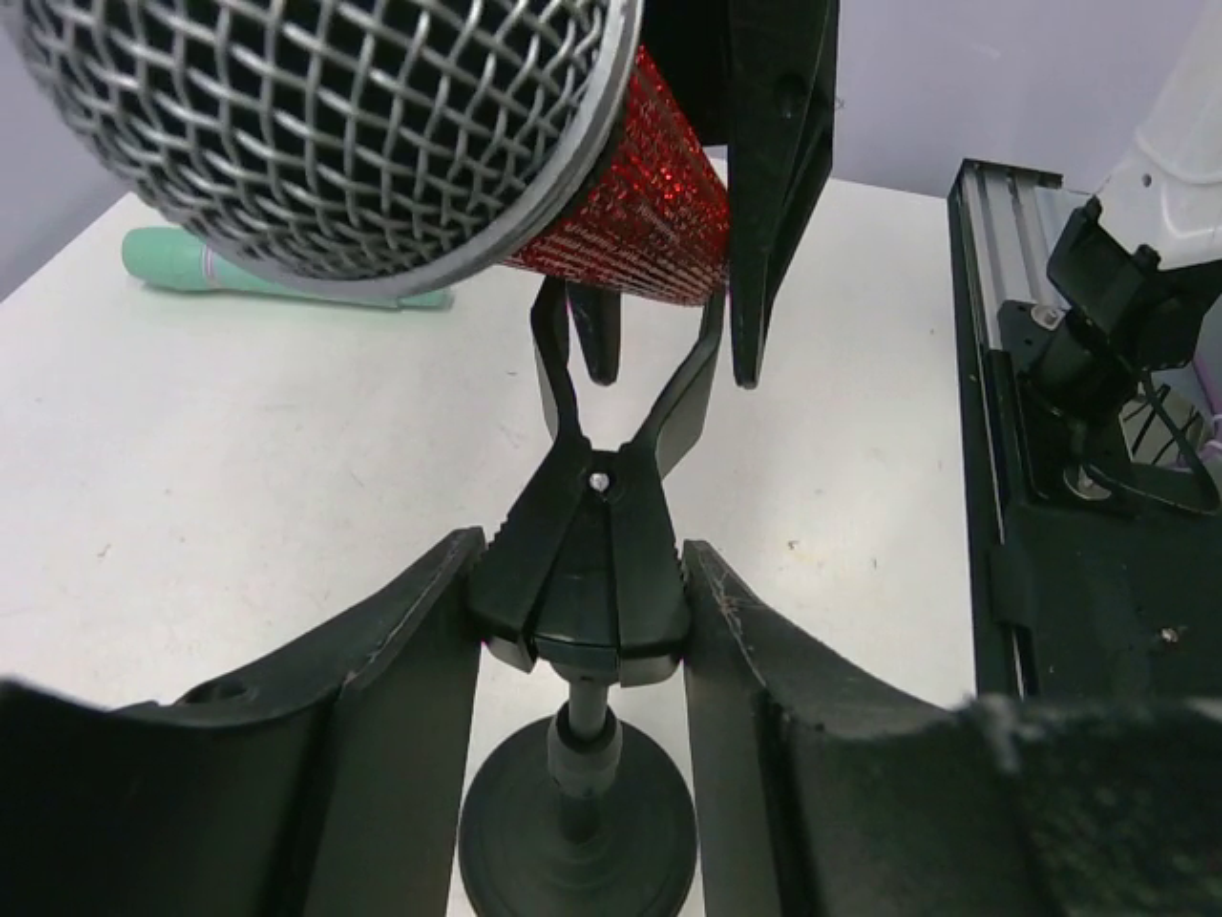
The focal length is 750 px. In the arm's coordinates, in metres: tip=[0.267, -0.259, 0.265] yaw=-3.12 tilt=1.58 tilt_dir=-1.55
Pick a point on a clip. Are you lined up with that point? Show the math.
Clip: pixel (583, 554)
Where the gripper would land if lowered straight down: (581, 553)
Offset right in the image: about 0.001 m
Offset up in the image: about -0.010 m
Image right, in the arm's axes = (cos(yaw), sin(yaw)) = (cos(-3.12), sin(-3.12)) = (-1.000, -0.022)
Image up, in the arm's axes = (-sin(yaw), cos(yaw)) = (0.022, -1.000)
Move = offset right * image right + offset up * image up = 0.001 * (-1.000, -0.022) + (-0.010) * (0.022, -1.000) = (-0.001, 0.010) m
Goal = tip + move = (0.267, -0.259) + (-0.001, 0.010) = (0.266, -0.249) m
Length of the move = sqrt((-0.001)^2 + 0.010^2) = 0.010 m
Lined up (within 0.02 m)? 0.010 < 0.02, so yes
